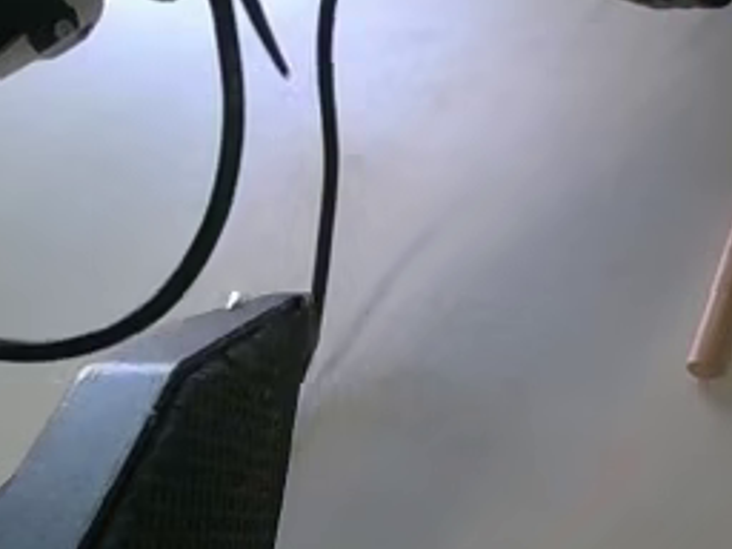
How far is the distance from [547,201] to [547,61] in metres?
0.087

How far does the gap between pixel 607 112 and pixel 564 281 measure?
0.280 ft

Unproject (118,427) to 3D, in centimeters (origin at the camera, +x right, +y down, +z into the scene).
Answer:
(-1.5, 1.0, 7.4)

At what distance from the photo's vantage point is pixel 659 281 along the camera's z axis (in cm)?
33.7

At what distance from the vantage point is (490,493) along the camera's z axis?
1.023 feet

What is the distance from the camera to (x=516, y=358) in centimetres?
34.3

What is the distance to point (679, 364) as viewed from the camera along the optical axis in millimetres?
311

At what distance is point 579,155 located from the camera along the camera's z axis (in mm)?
398

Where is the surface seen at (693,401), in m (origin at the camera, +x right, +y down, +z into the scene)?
(0.090, 0.035, 0.300)

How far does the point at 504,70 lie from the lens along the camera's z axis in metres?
0.459

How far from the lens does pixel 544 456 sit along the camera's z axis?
0.311 meters

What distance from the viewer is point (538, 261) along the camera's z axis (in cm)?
36.9

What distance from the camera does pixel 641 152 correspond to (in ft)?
1.257

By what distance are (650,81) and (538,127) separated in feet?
0.148

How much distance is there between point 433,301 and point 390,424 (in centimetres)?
5.0

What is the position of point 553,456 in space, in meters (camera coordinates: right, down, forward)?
(0.052, 0.050, 0.310)
